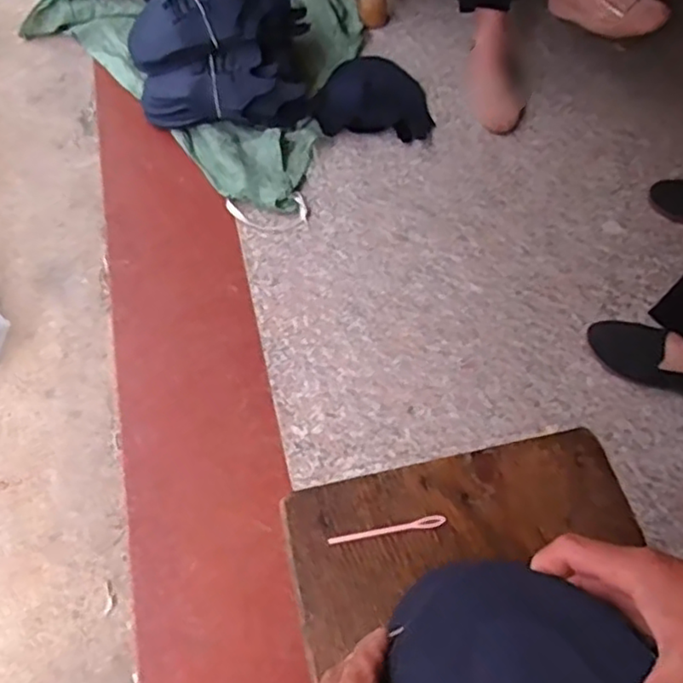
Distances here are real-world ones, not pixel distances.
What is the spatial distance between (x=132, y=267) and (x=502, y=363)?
595 mm

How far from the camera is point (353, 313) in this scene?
3.411 feet

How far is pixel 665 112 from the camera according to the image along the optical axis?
4.152 ft

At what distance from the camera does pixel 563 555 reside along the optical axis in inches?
14.41

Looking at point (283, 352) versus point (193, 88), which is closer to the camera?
point (283, 352)

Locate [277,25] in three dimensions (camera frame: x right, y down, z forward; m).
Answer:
(-0.118, -0.580, 1.224)

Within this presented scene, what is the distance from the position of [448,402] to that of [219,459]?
0.333 metres

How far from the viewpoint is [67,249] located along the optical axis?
1118mm

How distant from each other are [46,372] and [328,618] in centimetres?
74.4

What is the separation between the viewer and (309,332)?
1.018 meters

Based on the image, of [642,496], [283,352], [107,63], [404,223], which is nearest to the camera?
[642,496]

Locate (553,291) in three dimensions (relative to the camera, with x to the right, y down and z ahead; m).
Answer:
(0.340, -0.080, 1.067)

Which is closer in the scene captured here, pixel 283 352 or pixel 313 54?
pixel 283 352

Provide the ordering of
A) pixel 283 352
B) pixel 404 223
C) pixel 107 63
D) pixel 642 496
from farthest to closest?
pixel 107 63
pixel 404 223
pixel 283 352
pixel 642 496

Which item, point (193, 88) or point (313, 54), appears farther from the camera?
point (313, 54)

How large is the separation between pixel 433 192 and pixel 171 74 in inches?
20.57

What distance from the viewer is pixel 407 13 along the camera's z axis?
1.467 metres

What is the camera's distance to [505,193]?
1179 millimetres

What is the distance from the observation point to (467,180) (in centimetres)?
120.5

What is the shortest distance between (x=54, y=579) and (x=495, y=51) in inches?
45.90

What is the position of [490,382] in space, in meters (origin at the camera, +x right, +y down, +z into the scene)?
(0.220, 0.061, 0.981)

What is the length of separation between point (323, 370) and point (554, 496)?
55.8cm

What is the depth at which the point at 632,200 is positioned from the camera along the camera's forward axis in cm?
119.0
